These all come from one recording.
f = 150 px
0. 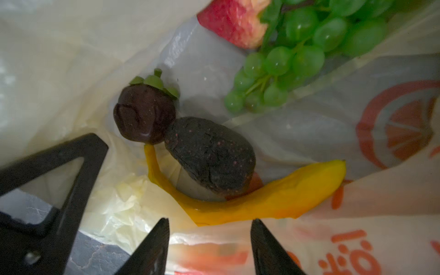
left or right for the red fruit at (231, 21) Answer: Right.
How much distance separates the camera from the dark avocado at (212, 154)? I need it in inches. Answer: Approximately 4.5 inches.
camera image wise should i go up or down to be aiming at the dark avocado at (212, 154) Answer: The answer is up.
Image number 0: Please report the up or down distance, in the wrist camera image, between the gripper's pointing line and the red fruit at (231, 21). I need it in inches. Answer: A correction of 4.2 inches up.
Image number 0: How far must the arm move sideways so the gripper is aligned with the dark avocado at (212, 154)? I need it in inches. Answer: 0.1 inches right.
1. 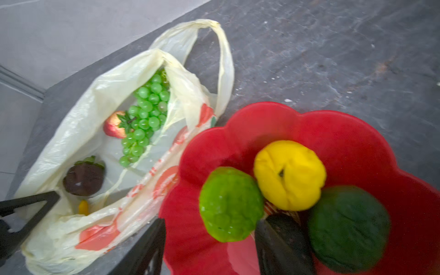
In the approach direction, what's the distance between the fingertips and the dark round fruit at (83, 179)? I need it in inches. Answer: 6.1 inches.
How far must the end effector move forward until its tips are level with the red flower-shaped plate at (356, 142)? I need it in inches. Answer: Still 2.9 inches.
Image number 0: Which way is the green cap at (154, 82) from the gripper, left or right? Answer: Left, I think.
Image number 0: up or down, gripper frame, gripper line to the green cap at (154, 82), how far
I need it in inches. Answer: 2.6 inches up.
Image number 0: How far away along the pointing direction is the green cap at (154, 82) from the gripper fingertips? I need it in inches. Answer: It's 3.7 inches.
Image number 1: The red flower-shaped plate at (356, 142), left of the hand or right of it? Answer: I'm going with right.
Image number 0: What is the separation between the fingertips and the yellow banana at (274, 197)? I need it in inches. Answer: 2.4 inches away.
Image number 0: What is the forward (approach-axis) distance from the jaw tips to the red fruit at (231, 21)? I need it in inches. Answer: Roughly 2.8 inches.
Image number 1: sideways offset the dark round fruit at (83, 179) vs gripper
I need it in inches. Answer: About 8.8 inches left, I think.
